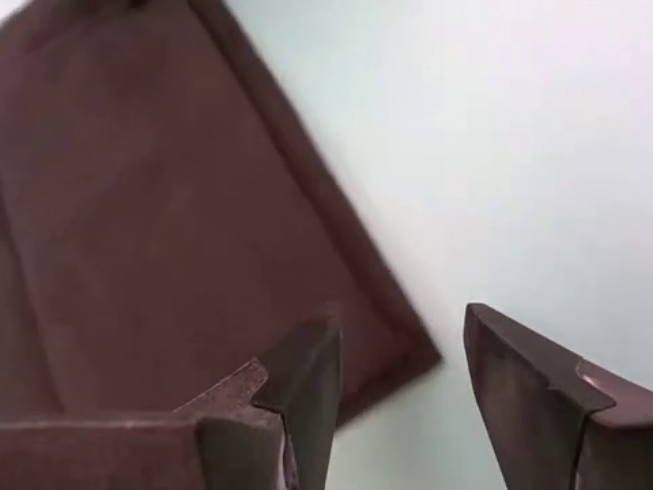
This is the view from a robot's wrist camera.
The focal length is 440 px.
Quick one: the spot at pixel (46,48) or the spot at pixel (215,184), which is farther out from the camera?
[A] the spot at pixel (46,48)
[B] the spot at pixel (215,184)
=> [A]
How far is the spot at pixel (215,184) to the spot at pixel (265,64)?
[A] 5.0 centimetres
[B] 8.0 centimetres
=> [A]
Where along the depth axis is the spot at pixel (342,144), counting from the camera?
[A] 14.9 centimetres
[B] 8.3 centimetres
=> [A]
